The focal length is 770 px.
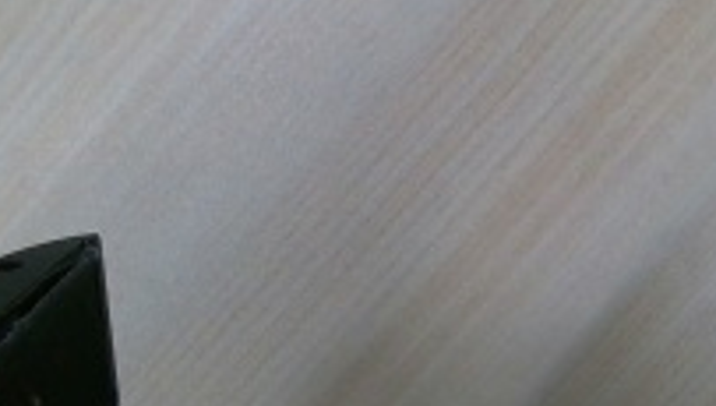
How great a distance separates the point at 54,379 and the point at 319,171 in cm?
7.2

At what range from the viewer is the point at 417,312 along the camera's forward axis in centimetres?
13.6

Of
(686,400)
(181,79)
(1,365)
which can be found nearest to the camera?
(1,365)

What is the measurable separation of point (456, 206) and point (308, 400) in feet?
0.143

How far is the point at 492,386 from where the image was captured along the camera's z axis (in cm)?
13.2

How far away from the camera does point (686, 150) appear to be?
0.442 feet

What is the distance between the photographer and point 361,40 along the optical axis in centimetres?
14.5

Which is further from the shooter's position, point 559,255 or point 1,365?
point 559,255

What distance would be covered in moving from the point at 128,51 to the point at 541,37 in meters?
0.078

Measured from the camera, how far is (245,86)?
0.482 ft

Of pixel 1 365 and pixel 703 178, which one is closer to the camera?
pixel 1 365

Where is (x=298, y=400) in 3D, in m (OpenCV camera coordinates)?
(-0.010, 0.035, 0.136)

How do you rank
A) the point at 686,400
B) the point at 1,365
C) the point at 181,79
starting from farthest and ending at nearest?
the point at 181,79, the point at 686,400, the point at 1,365

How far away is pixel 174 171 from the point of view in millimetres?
146

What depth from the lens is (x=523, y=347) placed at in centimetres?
13.2

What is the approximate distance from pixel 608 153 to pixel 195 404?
8.7 centimetres

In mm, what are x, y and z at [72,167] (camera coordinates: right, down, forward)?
(-53, -7, 148)

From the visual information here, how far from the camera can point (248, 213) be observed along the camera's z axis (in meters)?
0.143

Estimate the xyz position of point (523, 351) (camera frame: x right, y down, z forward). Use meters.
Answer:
(0.029, 0.026, 0.132)

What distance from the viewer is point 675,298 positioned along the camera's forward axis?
0.428 feet

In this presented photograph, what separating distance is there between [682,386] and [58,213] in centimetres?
11.7

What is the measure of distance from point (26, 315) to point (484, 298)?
0.081m
